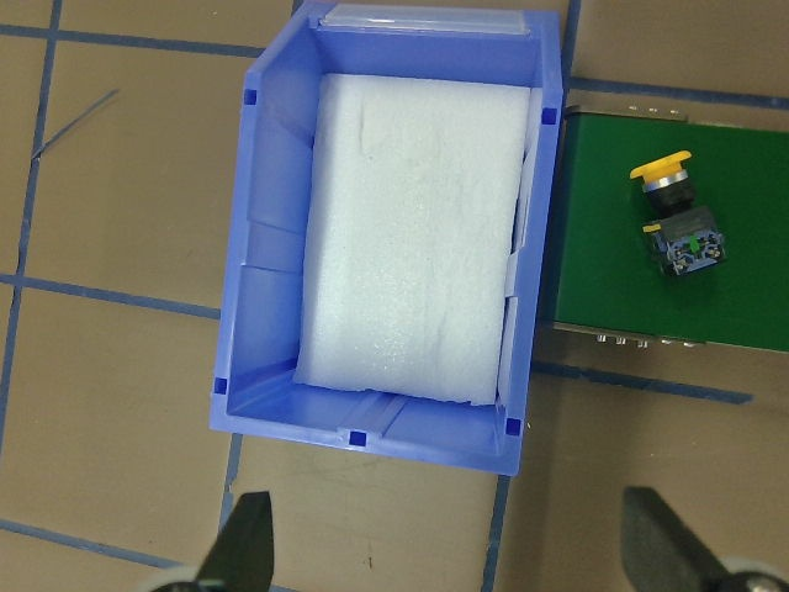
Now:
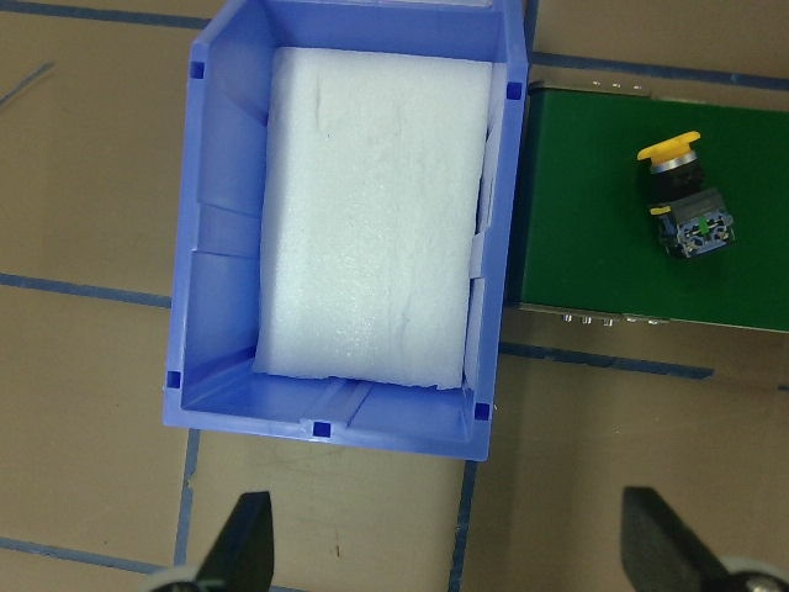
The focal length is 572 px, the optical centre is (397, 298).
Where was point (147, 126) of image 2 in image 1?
[202, 148]
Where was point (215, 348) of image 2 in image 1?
[258, 358]
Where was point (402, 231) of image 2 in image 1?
[439, 249]
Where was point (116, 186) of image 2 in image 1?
[172, 204]
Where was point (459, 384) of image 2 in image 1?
[492, 400]
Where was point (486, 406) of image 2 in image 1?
[517, 421]
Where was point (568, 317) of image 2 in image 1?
[602, 337]
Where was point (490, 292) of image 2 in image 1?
[522, 311]
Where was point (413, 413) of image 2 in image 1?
[446, 427]
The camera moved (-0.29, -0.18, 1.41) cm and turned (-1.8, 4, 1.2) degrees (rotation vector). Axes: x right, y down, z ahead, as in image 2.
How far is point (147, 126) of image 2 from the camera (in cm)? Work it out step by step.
Match in image 1: (202, 148)
Lens distortion: small
Without the rotation = (202, 148) rotated by (1.8, -4, -1.2) degrees = (151, 129)
Shift in x = 151 − 147 = 4 px, too small to triangulate
Depth ≈ 48.9 cm
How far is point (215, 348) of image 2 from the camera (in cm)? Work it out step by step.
Match in image 1: (258, 358)
Lens distortion: small
Without the rotation = (258, 358) rotated by (1.8, -4, -1.2) degrees = (217, 344)
Shift in y = 344 − 348 = -4 px, too small to triangulate
Depth ≈ 39.5 cm
